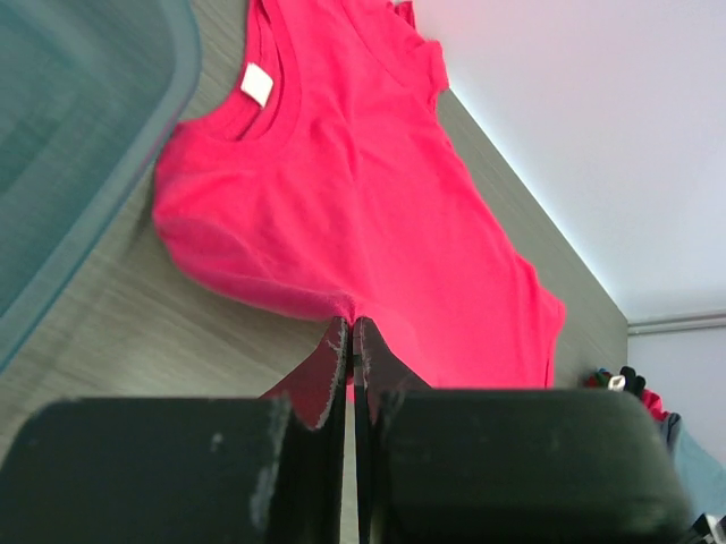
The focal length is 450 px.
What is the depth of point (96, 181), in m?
0.285
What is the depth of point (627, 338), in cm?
90.5
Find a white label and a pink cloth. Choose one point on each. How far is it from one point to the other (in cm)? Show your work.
White label: pixel (255, 82), depth ≈ 37.7 cm
Pink cloth: pixel (323, 203), depth ≈ 38.3 cm
Offset in the image plane ≈ 11.8 cm
Depth offset = 38.3 - 37.7 = 0.6 cm
Total distance = sqrt(offset in the image plane^2 + depth offset^2) = sqrt(11.8^2 + 0.6^2) = 11.8 cm
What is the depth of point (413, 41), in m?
0.538
